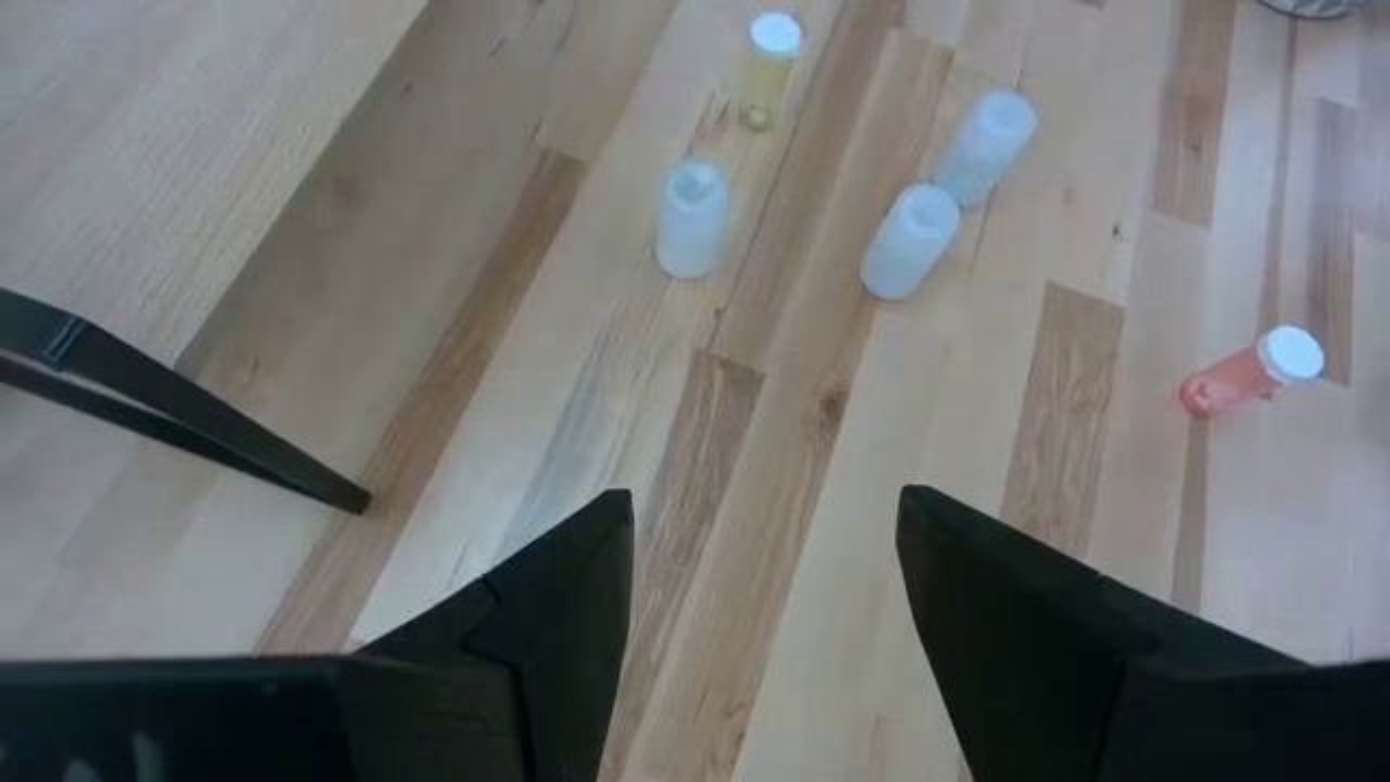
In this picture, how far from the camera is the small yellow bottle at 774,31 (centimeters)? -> About 36.2 centimeters.
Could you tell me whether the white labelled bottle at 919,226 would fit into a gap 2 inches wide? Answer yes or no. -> Yes.
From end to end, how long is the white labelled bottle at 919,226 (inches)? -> About 2.5 inches.
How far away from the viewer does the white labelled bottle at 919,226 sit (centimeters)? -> About 33.1 centimeters.
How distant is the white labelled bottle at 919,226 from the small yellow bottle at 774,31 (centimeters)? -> About 13.0 centimeters.
